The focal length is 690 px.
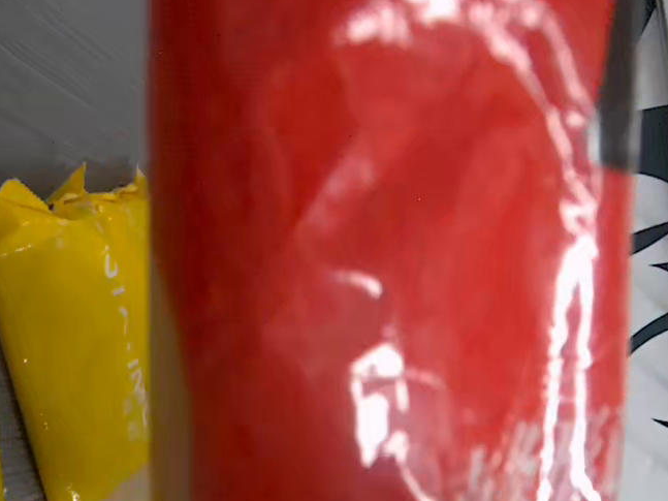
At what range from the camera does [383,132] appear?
2.36 inches

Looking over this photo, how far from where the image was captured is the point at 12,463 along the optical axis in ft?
1.04

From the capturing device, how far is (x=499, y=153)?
0.06 metres

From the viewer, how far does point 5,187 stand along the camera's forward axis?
31.6 centimetres

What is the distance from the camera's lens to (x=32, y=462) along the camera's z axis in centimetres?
33.2

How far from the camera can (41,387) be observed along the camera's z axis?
32.7cm

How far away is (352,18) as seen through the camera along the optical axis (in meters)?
0.06

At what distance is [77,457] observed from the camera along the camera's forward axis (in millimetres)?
339

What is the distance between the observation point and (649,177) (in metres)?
0.71
